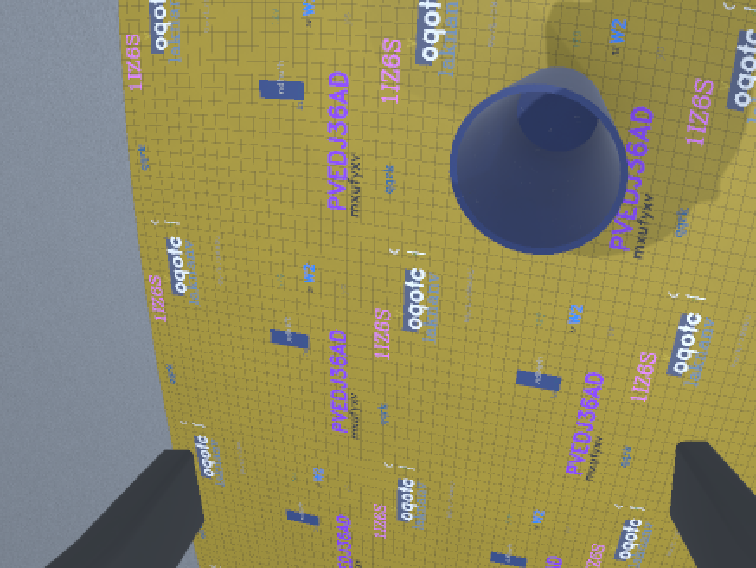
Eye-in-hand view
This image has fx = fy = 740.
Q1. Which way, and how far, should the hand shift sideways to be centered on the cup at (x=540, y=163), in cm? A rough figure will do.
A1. 5 centimeters to the right.

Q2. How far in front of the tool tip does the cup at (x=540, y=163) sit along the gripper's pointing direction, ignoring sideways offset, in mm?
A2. 276 millimeters.

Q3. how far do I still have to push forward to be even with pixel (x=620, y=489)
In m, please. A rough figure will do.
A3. 0.34 meters.

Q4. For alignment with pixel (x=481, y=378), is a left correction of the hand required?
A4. No.

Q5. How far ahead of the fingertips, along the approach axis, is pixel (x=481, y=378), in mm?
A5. 342 millimeters.

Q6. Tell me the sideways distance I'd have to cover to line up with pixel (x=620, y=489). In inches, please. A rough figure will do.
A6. 5 inches to the right.

